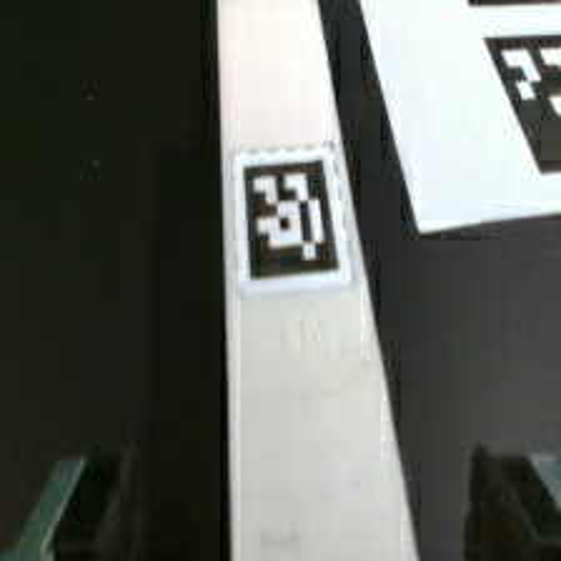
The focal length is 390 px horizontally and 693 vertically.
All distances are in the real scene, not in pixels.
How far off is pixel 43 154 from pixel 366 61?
0.124 metres

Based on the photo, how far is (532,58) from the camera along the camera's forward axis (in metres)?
0.172

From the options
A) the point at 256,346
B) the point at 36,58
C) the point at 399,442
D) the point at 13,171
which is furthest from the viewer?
the point at 36,58

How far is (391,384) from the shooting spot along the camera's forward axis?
0.370 ft

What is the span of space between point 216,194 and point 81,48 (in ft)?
0.237

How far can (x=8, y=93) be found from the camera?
0.148 m

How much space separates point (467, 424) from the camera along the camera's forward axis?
11.0cm

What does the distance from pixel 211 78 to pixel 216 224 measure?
0.145 feet

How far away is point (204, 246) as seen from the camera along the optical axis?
127mm

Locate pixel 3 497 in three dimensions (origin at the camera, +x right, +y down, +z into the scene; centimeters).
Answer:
(-6.9, 3.0, 9.6)

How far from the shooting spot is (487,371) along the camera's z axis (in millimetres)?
116

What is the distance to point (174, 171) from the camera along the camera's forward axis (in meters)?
0.138

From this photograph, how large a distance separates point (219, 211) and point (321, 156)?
45 mm

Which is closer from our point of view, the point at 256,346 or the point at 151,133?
the point at 256,346

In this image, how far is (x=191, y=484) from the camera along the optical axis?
10.0cm

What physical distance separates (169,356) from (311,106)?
56mm

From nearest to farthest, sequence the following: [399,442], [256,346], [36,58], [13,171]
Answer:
[256,346], [399,442], [13,171], [36,58]

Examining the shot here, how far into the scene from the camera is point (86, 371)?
0.359ft

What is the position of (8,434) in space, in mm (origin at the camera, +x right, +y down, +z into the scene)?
(-71, 23, 102)

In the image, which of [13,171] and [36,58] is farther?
[36,58]

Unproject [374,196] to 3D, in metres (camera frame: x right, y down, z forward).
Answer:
(0.031, -0.016, 0.138)

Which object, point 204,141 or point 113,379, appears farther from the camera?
point 204,141

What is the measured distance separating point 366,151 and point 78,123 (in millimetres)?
105
